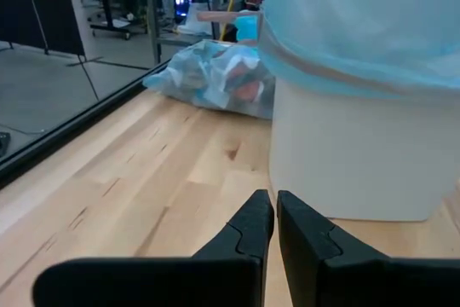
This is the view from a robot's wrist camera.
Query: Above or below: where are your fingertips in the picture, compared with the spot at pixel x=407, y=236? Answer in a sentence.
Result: In the picture, the fingertips are above the spot at pixel x=407, y=236.
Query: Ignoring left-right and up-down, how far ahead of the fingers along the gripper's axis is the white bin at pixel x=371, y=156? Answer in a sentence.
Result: The approach-axis offset between the TCP and the white bin at pixel x=371, y=156 is 13.3 centimetres.
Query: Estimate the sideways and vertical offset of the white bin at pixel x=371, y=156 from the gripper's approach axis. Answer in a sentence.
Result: The sideways and vertical offset from the gripper's axis to the white bin at pixel x=371, y=156 is 9.6 centimetres to the right and 2.8 centimetres down.
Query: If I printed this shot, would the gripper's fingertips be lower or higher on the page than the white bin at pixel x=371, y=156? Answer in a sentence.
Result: The gripper's fingertips are lower in the shot.
